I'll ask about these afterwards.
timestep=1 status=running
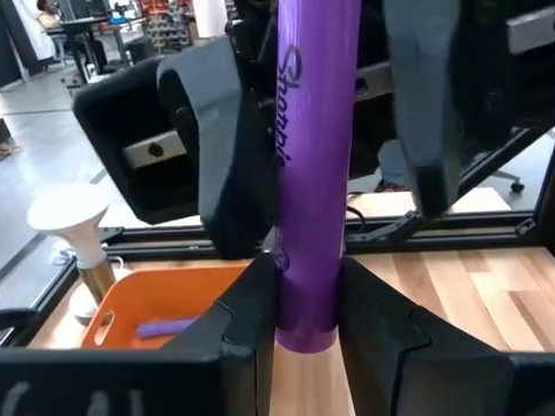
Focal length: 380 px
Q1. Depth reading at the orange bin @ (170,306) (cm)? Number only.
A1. 48.3

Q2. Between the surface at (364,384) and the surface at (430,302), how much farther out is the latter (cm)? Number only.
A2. 40.9

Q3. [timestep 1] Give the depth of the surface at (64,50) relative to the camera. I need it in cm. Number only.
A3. 564.2

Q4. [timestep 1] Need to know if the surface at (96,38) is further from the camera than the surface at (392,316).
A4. yes

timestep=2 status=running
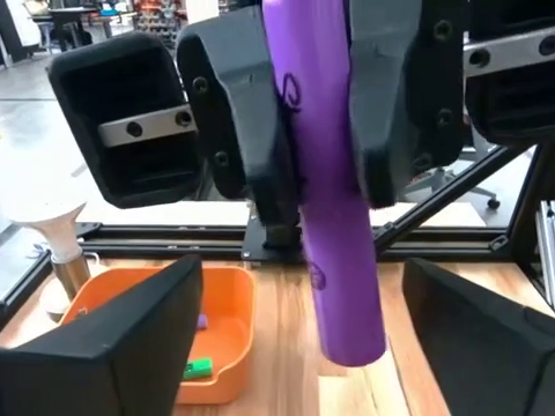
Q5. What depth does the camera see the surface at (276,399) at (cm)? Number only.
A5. 39.7

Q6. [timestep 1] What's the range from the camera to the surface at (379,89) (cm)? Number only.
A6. 12.8

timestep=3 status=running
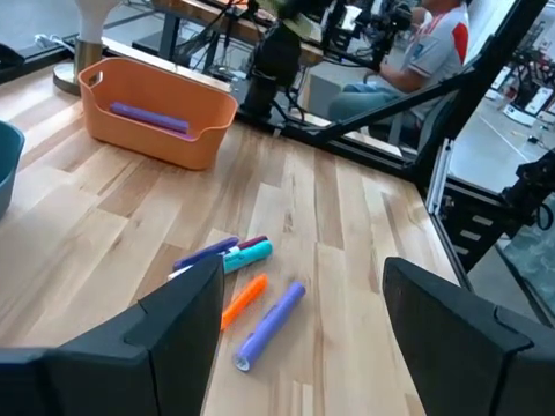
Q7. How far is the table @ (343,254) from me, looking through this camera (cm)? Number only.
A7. 50.4

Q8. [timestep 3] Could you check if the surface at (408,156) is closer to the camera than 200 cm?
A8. yes

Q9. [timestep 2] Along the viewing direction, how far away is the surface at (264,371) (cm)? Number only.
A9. 42.6

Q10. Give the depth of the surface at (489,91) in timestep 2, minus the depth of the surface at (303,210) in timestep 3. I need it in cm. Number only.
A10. -42.5

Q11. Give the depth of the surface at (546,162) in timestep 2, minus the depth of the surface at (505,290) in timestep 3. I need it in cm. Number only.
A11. -197.9

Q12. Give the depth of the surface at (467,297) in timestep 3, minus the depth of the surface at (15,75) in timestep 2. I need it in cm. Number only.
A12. -527.1

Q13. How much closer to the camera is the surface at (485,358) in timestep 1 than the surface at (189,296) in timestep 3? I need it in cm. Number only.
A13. 3.2

